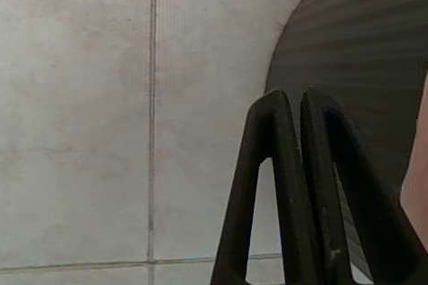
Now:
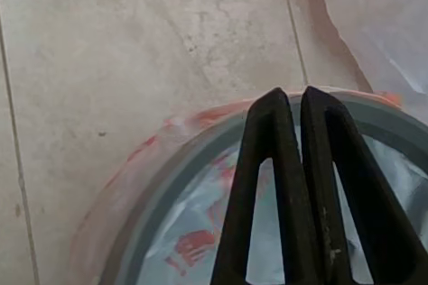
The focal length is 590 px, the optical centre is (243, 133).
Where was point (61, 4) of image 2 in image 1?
out of view
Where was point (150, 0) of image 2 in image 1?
out of view
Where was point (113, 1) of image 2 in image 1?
out of view
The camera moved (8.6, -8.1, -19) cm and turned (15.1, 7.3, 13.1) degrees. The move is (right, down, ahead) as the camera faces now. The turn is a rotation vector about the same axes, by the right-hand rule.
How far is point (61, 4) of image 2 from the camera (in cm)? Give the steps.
Same point in image 1: out of view, so can't triangulate
Estimated depth ≈ 58.5 cm
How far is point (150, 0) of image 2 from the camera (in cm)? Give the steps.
Same point in image 1: out of view, so can't triangulate
Estimated depth ≈ 62.1 cm
